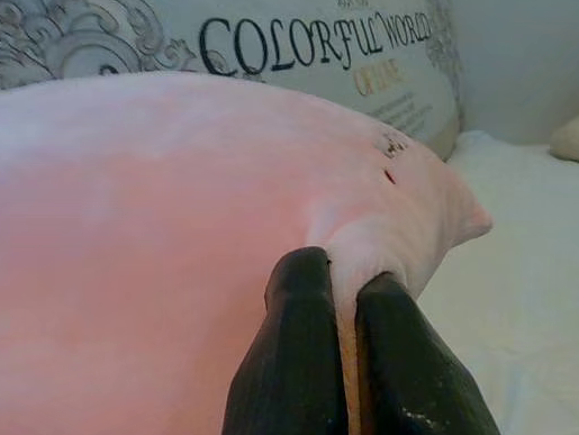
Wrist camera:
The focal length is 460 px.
1. If I'm looking through this camera, how far away is point (267, 144)?
(a) 17.0 cm
(b) 5.7 cm
(c) 9.8 cm
(d) 29.4 cm
(a)
2. More than 10 cm between the camera and point (292, 193)?
(a) No
(b) Yes
(b)
3. From the viewpoint of this shot, is point (155, 155) under 20 cm away?
(a) Yes
(b) No
(a)
4. distance from camera to point (392, 56)?
(a) 376.0 cm
(b) 176.3 cm
(c) 82.7 cm
(d) 802.0 cm
(c)
5. Quick one: depth of point (329, 11)?
(a) 45.2 cm
(b) 67.6 cm
(b)
6. Please report the distance between the lens and point (147, 154).
(a) 5.7 cm
(b) 16.7 cm
(c) 9.8 cm
(b)
7. what is distance of point (441, 238) to the camera
(a) 16.2 cm
(b) 33.9 cm
(a)
